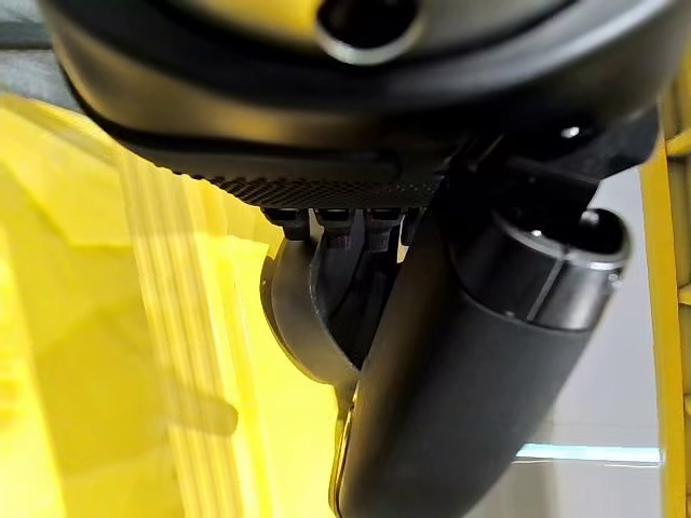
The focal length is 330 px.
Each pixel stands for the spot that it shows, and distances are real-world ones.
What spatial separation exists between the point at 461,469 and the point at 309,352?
15.2 cm

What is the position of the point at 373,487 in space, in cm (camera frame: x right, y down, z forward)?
(0.3, 6.0, 9.4)

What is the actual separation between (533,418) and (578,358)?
0.017 metres

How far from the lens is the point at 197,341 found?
182mm

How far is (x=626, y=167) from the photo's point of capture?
6.2 cm

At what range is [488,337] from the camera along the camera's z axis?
6.7 cm

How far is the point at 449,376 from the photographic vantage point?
0.073 m

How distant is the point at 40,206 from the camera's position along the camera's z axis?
417 mm

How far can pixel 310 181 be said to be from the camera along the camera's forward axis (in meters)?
0.074

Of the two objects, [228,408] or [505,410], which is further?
[228,408]

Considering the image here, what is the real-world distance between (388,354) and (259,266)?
0.148m

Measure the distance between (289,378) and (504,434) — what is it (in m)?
0.171

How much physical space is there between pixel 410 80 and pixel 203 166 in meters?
0.044

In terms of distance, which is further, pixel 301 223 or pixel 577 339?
pixel 301 223

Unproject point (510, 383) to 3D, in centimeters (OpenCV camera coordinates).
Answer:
(3.2, 2.3, 7.1)

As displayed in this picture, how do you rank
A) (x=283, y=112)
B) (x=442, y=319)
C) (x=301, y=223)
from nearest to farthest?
(x=283, y=112) < (x=442, y=319) < (x=301, y=223)

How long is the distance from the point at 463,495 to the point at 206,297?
5.86 inches

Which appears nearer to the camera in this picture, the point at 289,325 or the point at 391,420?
the point at 391,420

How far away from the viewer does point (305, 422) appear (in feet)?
0.771

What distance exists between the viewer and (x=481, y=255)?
0.210 ft

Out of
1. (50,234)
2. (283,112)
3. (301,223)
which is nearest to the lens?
(283,112)

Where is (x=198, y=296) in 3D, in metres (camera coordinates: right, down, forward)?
(-0.088, 0.012, 0.177)

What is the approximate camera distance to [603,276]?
0.061 metres
